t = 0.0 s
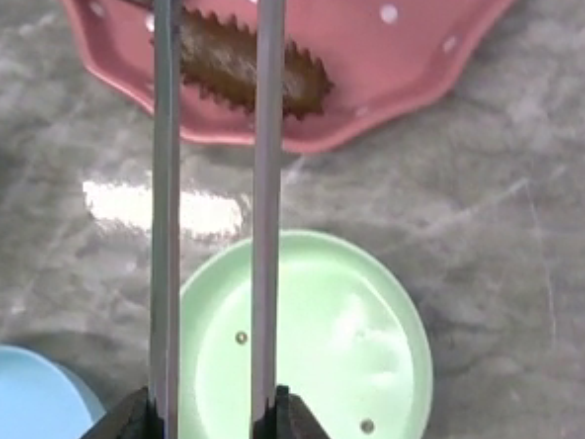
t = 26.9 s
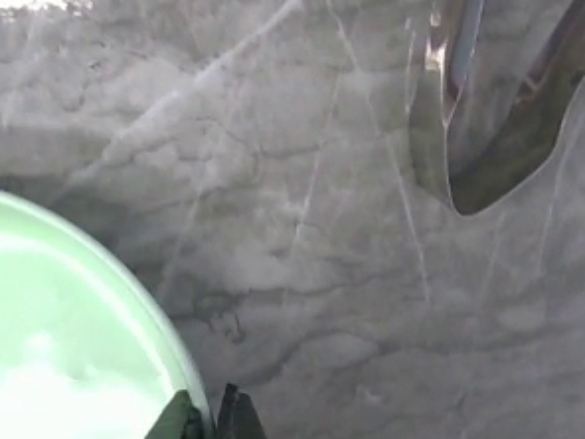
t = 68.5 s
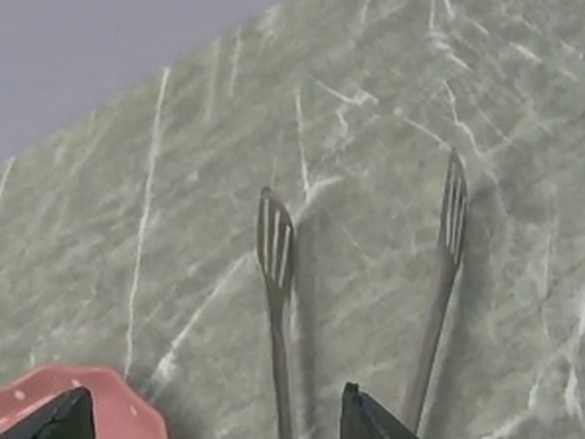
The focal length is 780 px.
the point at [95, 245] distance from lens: 52.4 centimeters.
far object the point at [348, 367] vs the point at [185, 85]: The point at [185, 85].
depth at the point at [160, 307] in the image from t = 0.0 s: 14.1 centimeters.
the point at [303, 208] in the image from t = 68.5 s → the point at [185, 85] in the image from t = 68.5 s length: 17.9 centimeters.
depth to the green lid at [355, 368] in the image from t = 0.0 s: 30.4 centimeters.
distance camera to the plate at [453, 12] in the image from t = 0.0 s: 32.9 centimeters.
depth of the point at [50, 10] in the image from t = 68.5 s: 57.2 centimeters.
